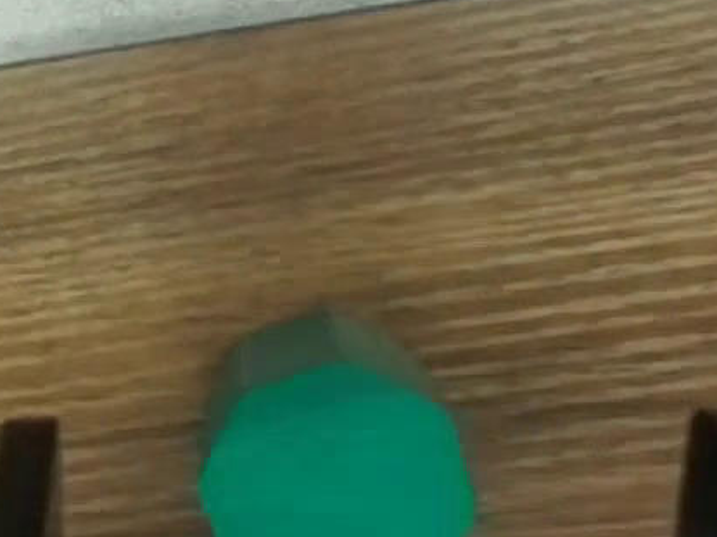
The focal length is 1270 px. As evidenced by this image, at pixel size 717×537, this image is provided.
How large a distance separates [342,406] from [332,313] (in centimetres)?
3.7

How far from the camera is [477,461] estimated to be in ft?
0.722

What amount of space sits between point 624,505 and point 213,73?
0.101m

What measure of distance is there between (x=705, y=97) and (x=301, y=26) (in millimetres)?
65

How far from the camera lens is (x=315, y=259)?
0.213 meters

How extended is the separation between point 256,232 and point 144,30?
0.715 metres

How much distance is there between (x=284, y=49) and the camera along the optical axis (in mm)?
208

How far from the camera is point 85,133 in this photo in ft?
0.679

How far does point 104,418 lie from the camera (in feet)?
0.702

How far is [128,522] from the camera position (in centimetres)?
21.7

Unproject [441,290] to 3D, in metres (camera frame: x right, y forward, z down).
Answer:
(0.013, 0.215, 0.004)

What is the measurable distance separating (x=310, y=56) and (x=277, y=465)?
0.226 ft

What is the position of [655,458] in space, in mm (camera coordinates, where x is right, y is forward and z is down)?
(49, 222, 32)

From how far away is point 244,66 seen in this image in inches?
8.17

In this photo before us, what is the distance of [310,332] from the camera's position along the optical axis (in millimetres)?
203

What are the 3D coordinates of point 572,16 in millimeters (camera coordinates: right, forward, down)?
(33, 210, -40)

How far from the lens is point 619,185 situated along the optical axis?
215mm
